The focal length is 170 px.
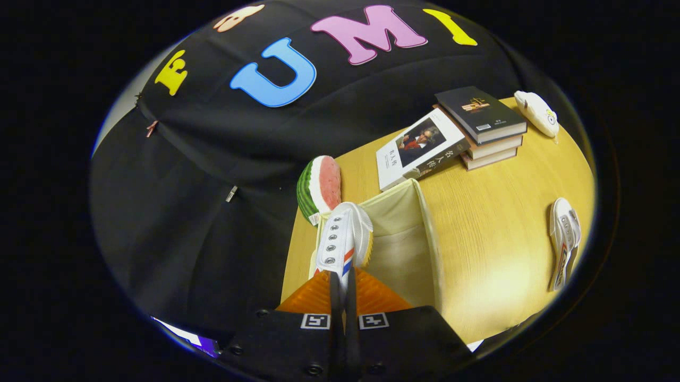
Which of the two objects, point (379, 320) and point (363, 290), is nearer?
point (379, 320)

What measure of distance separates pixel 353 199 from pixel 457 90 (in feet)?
1.869

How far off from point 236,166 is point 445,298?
1037mm

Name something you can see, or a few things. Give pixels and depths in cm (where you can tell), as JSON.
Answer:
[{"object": "white shoe", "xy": [342, 239], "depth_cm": 15.1}, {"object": "open cream fabric storage box", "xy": [420, 250], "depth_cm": 33.5}, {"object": "portrait", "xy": [420, 148], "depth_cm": 38.7}, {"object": "watermelon-slice toy", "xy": [320, 188], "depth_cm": 49.2}, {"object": "wooden table", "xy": [494, 239]}]

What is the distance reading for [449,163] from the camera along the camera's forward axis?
405 mm

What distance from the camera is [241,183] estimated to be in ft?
2.778

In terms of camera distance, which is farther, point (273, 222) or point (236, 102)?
point (273, 222)

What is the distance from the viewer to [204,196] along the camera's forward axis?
68.3cm

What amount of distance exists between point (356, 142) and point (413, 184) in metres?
0.565

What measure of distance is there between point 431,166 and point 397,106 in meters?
0.405

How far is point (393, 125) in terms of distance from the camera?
2.180ft

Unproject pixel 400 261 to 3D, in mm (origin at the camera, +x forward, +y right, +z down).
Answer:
(350, 123, 163)

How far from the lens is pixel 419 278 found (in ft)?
0.988

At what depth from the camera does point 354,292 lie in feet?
0.322

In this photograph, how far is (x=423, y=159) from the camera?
366mm

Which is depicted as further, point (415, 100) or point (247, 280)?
point (247, 280)

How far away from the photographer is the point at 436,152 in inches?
13.33

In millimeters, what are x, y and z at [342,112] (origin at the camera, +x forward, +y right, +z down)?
(629, -10, -396)
